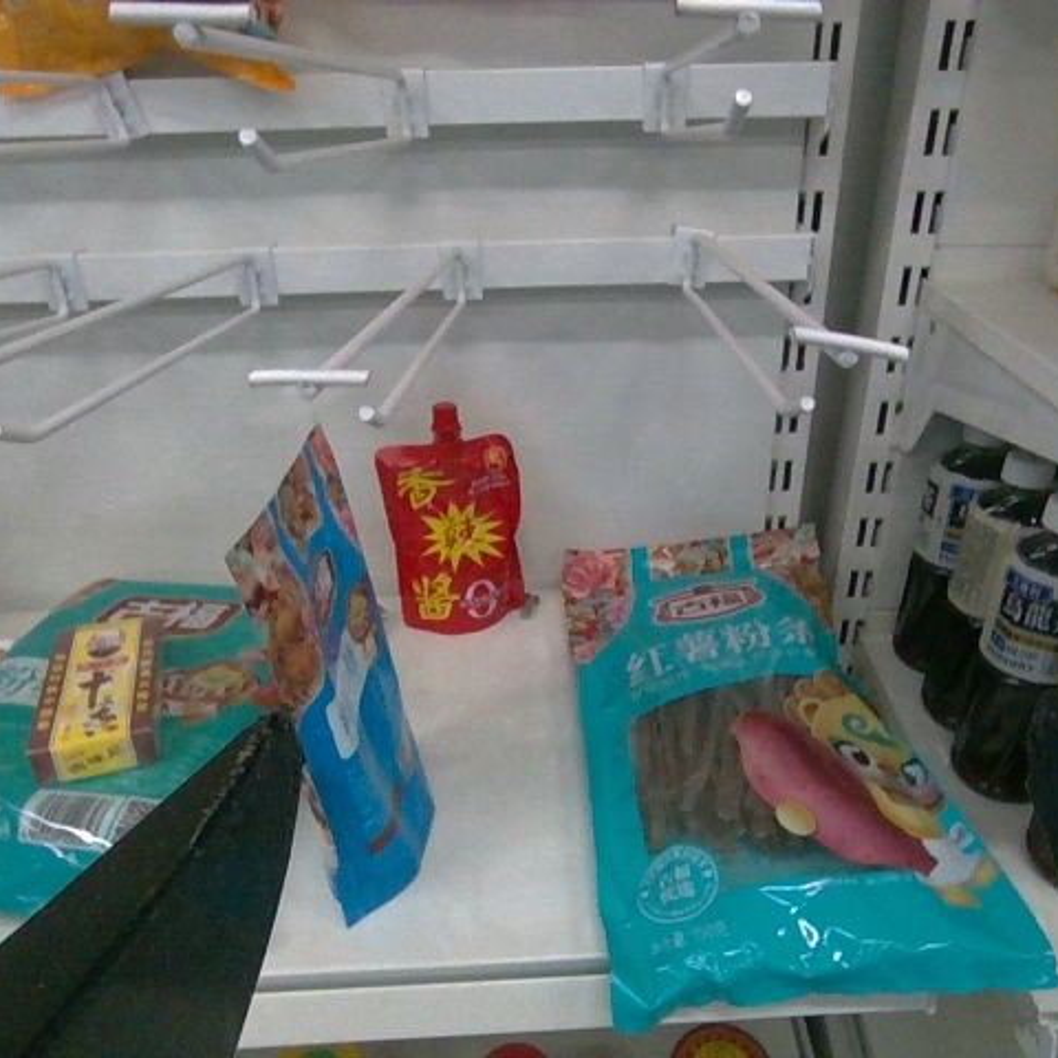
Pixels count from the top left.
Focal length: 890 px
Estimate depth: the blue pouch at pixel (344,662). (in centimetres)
The blue pouch at pixel (344,662) is at a depth of 42.7 cm.
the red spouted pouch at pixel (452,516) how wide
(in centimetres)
The real-world width of the red spouted pouch at pixel (452,516) is close to 9.5 cm.
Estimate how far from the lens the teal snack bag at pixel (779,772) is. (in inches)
In this image, the depth of the teal snack bag at pixel (779,772) is roughly 18.5 in.
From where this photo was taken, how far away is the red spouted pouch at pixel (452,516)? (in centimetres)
In this image, the depth of the red spouted pouch at pixel (452,516) is roughly 63.6 cm.
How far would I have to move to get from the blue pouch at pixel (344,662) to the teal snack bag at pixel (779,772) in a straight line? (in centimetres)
The segment joining the blue pouch at pixel (344,662) and the teal snack bag at pixel (779,772) has a length of 23.1 cm.
